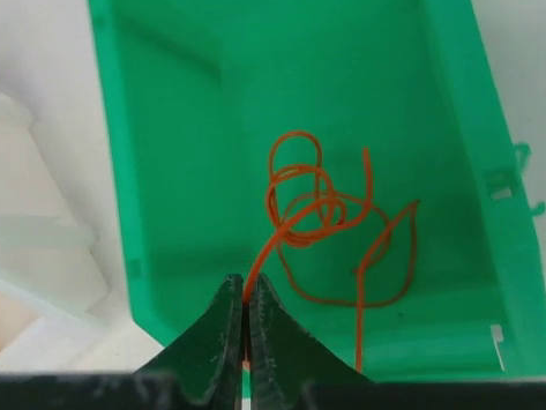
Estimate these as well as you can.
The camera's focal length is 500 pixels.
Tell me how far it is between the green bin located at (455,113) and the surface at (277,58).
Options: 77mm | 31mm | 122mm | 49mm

122mm

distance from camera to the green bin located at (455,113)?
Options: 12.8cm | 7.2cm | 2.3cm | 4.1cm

12.8cm

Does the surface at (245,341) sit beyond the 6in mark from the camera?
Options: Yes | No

No

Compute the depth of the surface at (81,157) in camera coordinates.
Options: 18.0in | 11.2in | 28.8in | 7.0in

11.2in

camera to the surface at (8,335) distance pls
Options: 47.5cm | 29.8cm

29.8cm

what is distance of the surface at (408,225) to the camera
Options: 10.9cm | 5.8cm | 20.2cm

20.2cm

